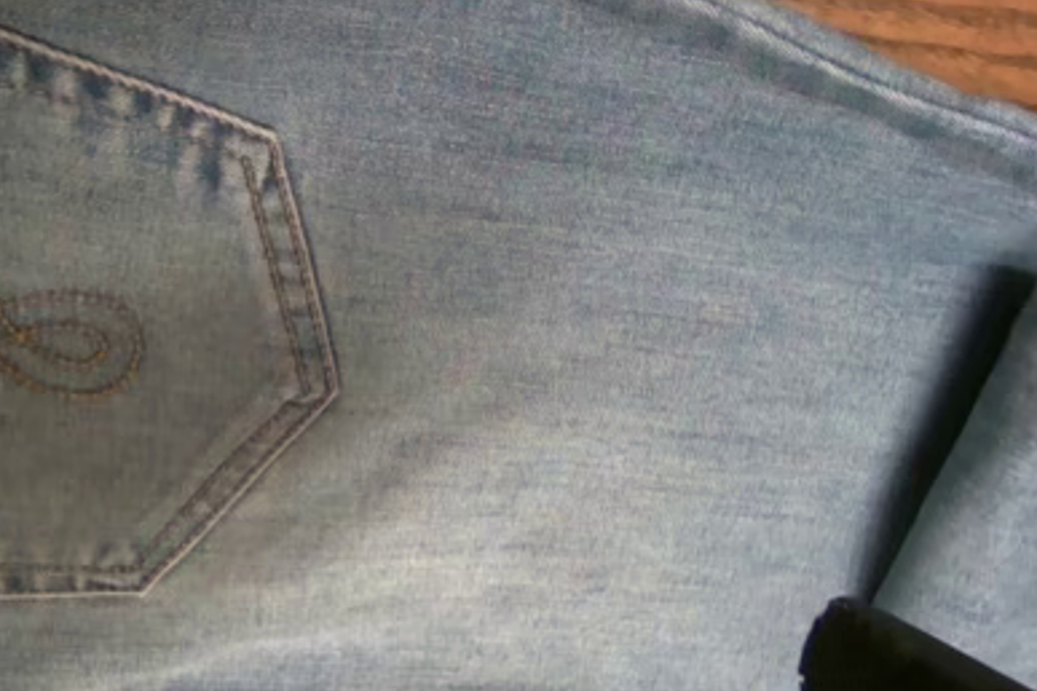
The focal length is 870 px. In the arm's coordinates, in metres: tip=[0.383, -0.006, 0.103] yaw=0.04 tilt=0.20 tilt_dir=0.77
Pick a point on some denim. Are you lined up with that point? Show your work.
Denim: at (245, 253)
Where the gripper would land: (325, 313)
Gap right in the picture ≈ -0.017 m
Gap up in the picture ≈ 0.015 m
Picture right, in the arm's axes = (cos(yaw), sin(yaw)) = (cos(0.04), sin(0.04)) = (0.999, 0.040)
Picture up, in the arm's axes = (-sin(yaw), cos(yaw)) = (-0.040, 0.999)
Move = gap right × picture right + gap up × picture up = -0.017 × (0.999, 0.040) + 0.015 × (-0.040, 0.999) = (-0.018, 0.014) m
Goal = tip + move = (0.383, -0.006) + (-0.018, 0.014) = (0.365, 0.008) m
Distance to move = √((-0.018)² + 0.014²) = 0.023 m
Lined up (within 0.02 m)? 0.023 ≥ 0.02, so no
